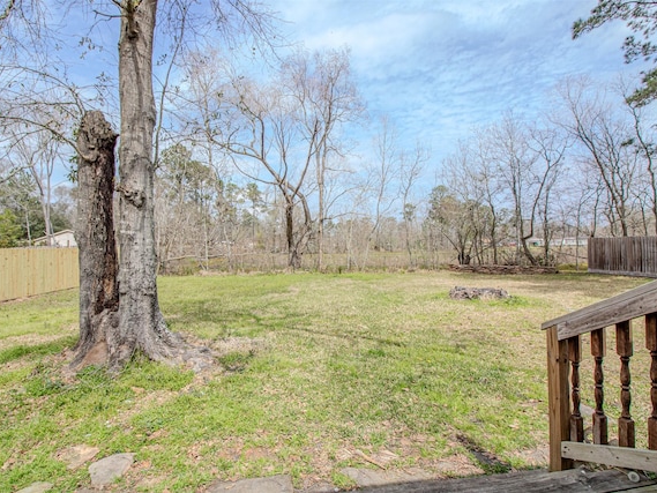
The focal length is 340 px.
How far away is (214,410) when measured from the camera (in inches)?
96.5

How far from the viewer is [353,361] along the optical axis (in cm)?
357

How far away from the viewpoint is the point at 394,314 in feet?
19.9

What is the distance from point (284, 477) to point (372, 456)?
0.53 metres

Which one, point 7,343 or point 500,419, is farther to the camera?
point 7,343

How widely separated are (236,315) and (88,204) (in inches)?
124

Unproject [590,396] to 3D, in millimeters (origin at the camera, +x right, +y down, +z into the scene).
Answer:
(2106, 1211, 2821)

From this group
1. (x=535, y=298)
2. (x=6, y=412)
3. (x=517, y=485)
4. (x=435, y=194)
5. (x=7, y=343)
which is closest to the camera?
(x=517, y=485)

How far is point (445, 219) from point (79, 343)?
16054mm

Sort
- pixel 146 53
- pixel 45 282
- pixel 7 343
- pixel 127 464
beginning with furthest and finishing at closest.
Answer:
pixel 45 282 → pixel 7 343 → pixel 146 53 → pixel 127 464

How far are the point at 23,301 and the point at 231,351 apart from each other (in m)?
7.43

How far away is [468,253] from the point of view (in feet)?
54.1

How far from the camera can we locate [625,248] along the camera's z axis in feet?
40.4

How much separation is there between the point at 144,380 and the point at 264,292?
237 inches

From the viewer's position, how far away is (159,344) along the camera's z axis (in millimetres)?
3257

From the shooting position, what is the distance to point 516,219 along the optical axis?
1547cm

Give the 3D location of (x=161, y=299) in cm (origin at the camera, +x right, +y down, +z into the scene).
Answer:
(-397, 126, 779)

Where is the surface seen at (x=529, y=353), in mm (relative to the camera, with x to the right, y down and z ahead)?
(2262, 1215, 3921)

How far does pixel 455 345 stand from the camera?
13.8ft

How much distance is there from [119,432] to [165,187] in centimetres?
1530

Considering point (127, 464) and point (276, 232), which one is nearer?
point (127, 464)

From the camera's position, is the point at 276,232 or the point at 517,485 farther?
the point at 276,232

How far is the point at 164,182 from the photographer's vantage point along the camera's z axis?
15.4m
